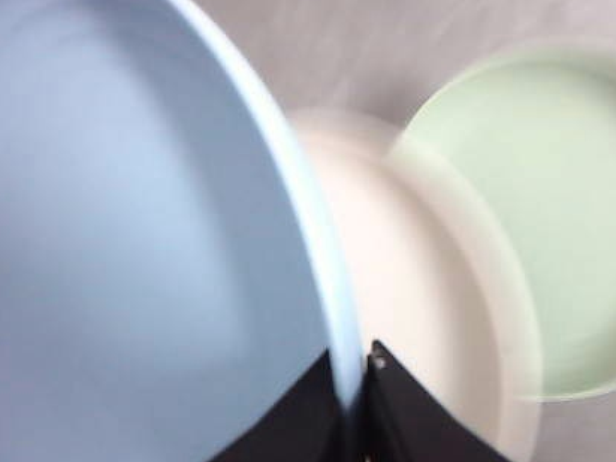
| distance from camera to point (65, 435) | 8 in |
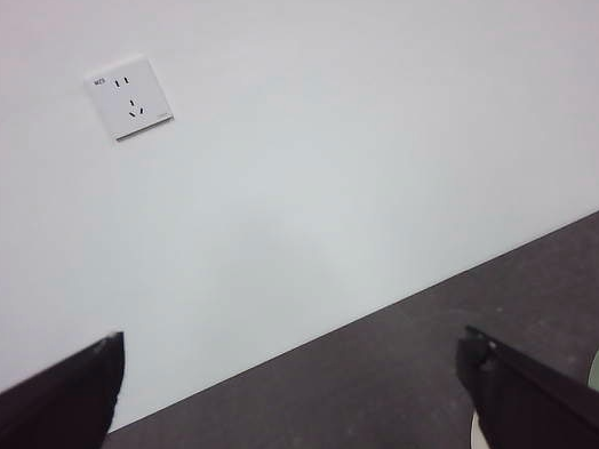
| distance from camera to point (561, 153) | 38 in |
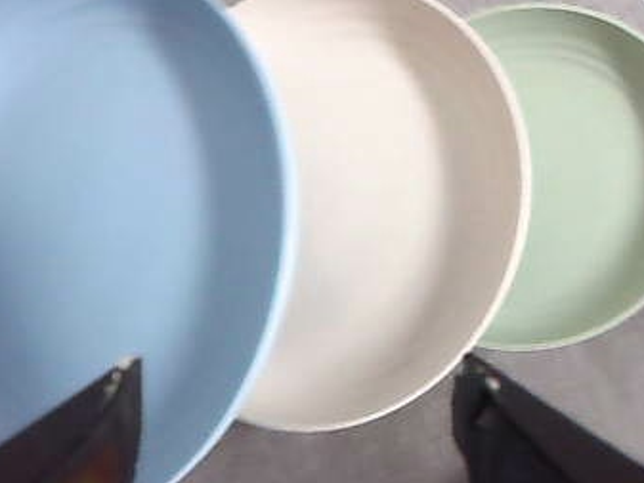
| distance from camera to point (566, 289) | 19 in |
